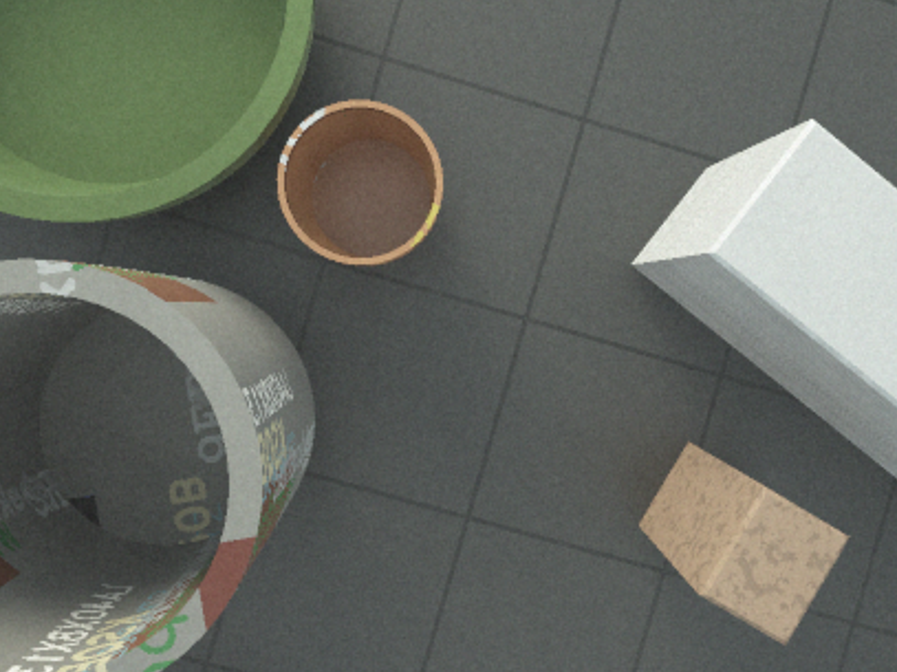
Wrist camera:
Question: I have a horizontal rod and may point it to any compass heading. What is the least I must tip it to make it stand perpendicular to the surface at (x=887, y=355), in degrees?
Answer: 90

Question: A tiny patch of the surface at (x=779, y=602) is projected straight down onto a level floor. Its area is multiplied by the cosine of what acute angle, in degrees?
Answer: 0

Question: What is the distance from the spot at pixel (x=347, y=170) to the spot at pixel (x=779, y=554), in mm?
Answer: 118

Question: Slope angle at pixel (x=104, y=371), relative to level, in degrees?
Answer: 0

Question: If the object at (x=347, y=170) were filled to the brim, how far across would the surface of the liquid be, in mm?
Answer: 28

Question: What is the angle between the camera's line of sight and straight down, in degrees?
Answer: 3

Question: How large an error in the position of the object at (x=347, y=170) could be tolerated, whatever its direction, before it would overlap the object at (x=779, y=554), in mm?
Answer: 74

